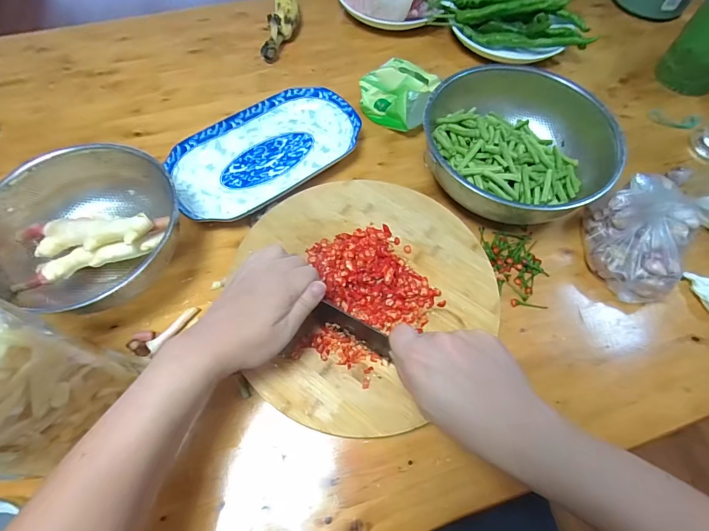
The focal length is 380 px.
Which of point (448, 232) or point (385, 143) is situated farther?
point (385, 143)

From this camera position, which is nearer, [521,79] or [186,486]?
[186,486]

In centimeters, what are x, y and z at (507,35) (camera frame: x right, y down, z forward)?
(26.1, -39.2, 65.2)

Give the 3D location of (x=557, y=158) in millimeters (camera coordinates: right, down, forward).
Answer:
(289, -153, 546)

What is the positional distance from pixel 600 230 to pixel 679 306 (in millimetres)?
135

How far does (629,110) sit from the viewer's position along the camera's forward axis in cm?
61.3

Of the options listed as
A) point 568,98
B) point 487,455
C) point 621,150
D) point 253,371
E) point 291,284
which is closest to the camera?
point 487,455

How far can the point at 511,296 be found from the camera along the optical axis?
1.570 feet

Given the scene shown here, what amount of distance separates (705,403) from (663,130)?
16.17 inches

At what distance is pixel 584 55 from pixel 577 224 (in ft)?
1.331

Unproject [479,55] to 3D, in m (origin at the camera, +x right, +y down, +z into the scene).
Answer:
(0.220, -0.370, 0.676)

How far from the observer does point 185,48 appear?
26.31 inches

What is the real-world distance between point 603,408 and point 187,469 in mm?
448

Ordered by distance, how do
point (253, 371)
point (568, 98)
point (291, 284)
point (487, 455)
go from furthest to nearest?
point (568, 98)
point (253, 371)
point (291, 284)
point (487, 455)

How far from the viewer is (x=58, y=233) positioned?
0.427m

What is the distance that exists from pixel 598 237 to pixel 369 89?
38.7cm

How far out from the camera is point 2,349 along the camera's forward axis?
0.262 meters

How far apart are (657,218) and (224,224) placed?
20.91 inches

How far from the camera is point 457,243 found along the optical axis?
19.44 inches

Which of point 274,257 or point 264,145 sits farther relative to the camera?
point 264,145

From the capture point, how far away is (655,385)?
17.19 inches

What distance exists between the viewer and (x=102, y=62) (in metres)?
0.649

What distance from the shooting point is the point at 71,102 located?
1.978 feet
